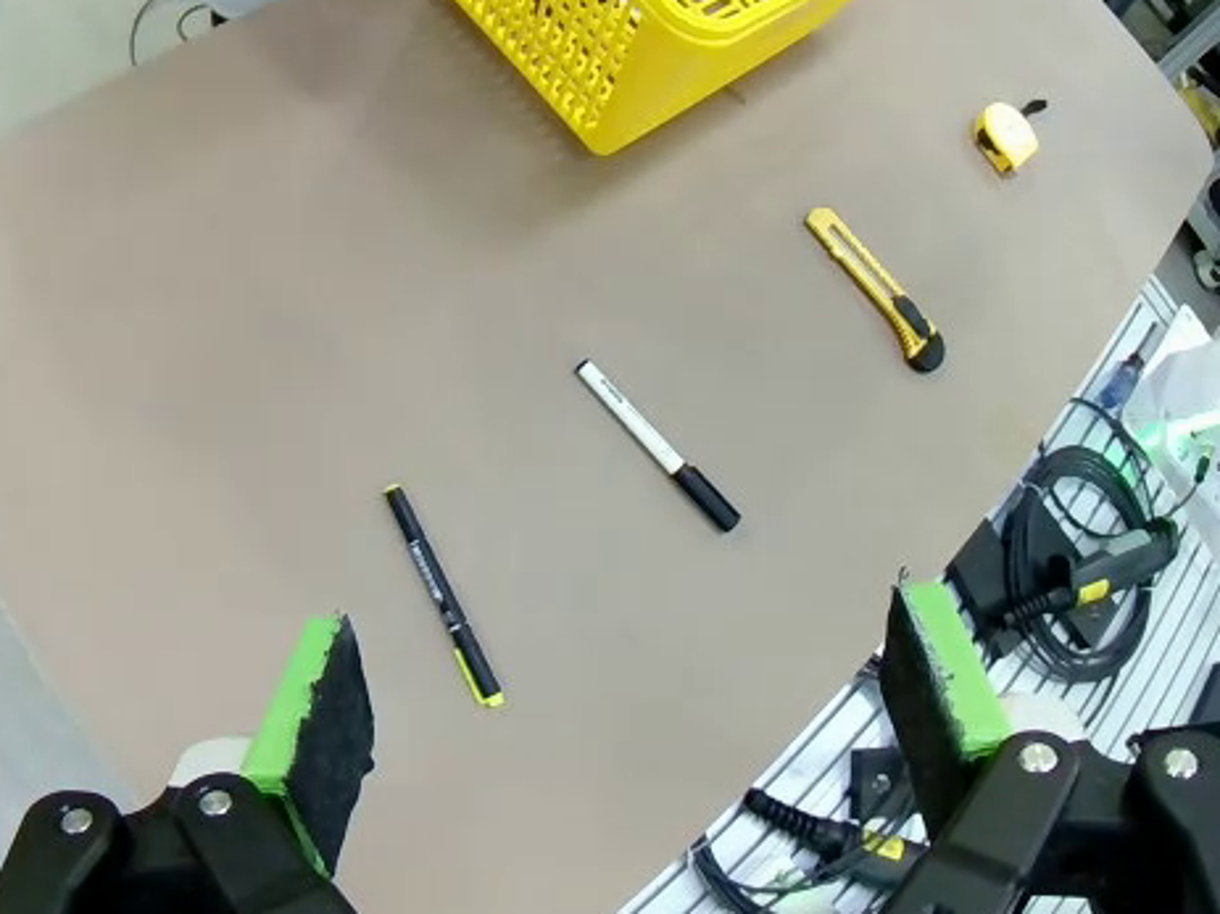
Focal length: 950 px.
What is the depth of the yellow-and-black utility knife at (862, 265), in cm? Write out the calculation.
Actual size: about 14.2 cm
Edge pixels: (821, 208), (936, 365)
Apparent size = sqrt((936 - 821)^2 + (365 - 208)^2) = 195 px
Distance from the camera = focal length * actual size / apparent size = 950 * 14.2 / 195 = 69.2 cm
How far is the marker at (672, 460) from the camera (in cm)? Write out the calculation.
Actual size: about 13.7 cm
Edge pixels: (582, 363), (734, 527)
Apparent size = sqrt((734 - 582)^2 + (527 - 363)^2) = 224 px
Distance from the camera = focal length * actual size / apparent size = 950 * 13.7 / 224 = 58.1 cm
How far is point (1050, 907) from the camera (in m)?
0.671
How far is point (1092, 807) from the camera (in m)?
0.084
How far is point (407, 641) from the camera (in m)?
0.496
